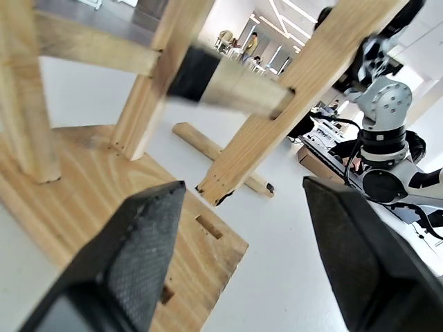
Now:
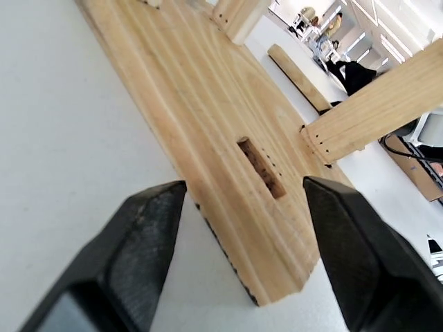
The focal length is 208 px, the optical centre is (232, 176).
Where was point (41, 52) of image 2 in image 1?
out of view
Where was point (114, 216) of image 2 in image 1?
on the gripper
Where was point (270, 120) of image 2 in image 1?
hidden
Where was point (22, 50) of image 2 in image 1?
out of view
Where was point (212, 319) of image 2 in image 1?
out of view
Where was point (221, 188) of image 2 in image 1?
out of view
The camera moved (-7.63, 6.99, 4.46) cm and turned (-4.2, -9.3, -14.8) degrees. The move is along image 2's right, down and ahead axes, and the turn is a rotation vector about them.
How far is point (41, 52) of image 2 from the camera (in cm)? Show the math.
Match in image 1: out of view, so can't triangulate
Depth by eye ~ 10.0 cm
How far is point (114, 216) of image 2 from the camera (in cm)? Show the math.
Match in image 1: it moves with the camera, so can't triangulate
Depth by eye ~ 6.2 cm
